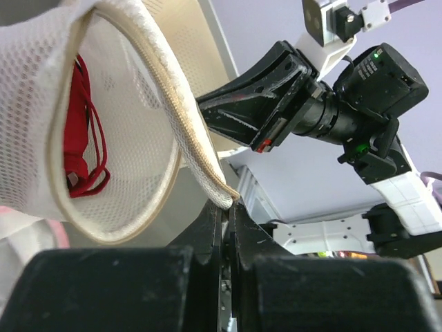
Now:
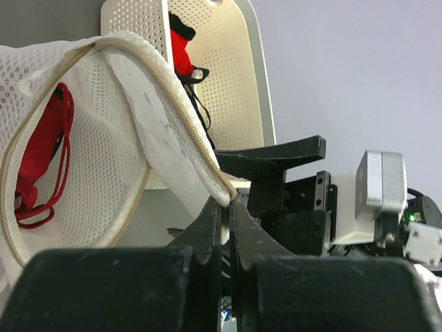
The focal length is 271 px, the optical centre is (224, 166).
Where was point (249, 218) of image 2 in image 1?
on the gripper
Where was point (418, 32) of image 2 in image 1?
out of view
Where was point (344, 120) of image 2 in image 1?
hidden
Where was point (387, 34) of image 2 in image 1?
out of view
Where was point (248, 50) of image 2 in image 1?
[205, 27]
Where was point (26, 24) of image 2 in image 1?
out of view
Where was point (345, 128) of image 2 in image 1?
hidden
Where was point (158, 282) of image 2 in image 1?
on the gripper
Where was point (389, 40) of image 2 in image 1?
out of view
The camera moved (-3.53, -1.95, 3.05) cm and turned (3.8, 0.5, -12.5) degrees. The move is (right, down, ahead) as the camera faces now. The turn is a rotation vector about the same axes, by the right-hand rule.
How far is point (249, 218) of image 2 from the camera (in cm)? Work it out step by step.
In image 1: it moves with the camera, so can't triangulate
Depth ≈ 10.6 cm
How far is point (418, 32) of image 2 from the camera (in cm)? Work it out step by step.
In image 1: out of view, so can't triangulate
Depth ≈ 53.4 cm
